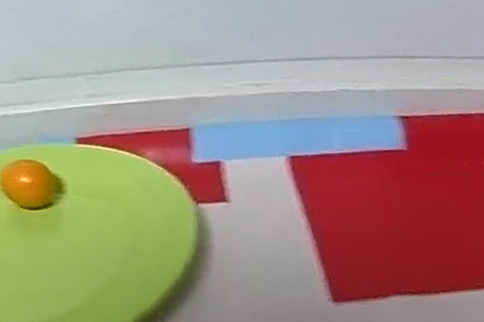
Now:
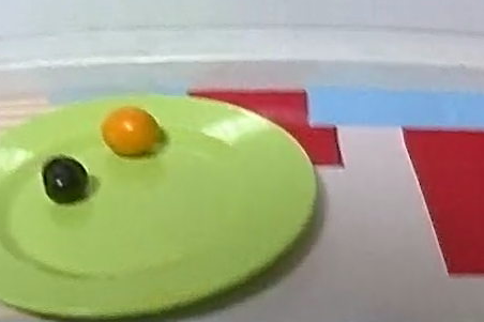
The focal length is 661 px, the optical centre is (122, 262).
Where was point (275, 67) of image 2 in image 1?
[162, 108]
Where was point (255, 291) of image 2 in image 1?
out of view
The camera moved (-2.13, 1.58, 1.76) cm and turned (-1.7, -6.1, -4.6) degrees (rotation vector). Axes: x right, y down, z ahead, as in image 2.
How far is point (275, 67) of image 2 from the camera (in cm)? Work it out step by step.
Match in image 1: (162, 108)
Lens distortion: too large to triangulate
Estimated depth: about 44.3 cm
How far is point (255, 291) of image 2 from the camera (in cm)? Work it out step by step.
Match in image 1: out of view, so can't triangulate
Estimated depth: about 32.1 cm
